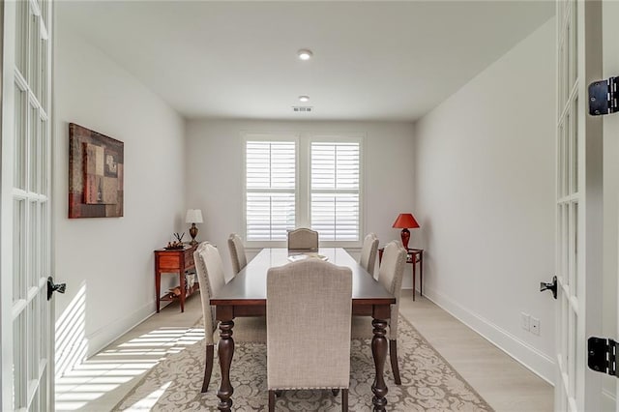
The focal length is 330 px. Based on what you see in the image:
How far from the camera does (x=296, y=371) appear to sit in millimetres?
1741

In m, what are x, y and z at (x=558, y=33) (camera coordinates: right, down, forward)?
(1.04, -0.72, 1.36)

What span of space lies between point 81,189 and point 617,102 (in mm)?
3195

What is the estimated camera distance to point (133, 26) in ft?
8.11

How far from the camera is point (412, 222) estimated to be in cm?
457

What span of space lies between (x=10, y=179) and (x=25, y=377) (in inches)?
26.6

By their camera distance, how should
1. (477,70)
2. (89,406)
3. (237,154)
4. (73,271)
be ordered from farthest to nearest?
(237,154)
(477,70)
(73,271)
(89,406)

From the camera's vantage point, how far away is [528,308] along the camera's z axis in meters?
2.62

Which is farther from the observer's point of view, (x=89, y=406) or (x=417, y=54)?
(x=417, y=54)

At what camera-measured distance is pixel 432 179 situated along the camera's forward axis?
4.54m

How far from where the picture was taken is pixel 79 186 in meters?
2.64

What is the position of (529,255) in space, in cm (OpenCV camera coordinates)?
(177, 40, 262)

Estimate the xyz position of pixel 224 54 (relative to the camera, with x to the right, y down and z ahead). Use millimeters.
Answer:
(-748, -1338, 2879)

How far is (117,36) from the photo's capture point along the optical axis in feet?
8.59

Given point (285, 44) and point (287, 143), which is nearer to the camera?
point (285, 44)

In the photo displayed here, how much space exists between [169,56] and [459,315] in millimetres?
4008

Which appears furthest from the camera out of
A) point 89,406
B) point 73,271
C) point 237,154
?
point 237,154

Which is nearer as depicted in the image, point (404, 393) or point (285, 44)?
point (404, 393)

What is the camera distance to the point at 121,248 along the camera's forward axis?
127 inches

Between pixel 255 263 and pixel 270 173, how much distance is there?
241 cm

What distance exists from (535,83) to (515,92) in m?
0.25

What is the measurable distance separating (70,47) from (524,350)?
4299mm

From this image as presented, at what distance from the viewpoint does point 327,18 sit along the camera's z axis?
235 cm
